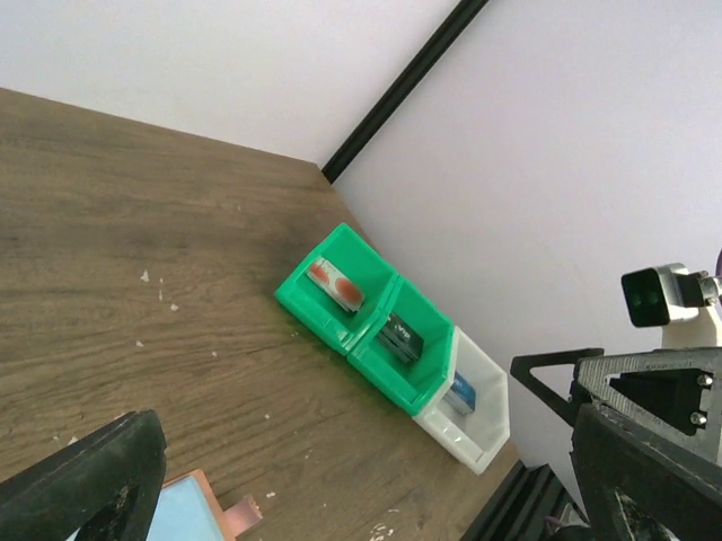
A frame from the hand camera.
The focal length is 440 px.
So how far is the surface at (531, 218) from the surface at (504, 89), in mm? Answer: About 238 millimeters
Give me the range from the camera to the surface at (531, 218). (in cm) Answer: About 77.2 centimeters
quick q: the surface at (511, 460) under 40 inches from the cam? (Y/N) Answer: Y
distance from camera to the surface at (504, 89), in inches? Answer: About 31.1 inches
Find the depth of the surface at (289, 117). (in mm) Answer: About 813 millimeters
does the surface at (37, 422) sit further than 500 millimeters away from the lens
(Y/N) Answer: N
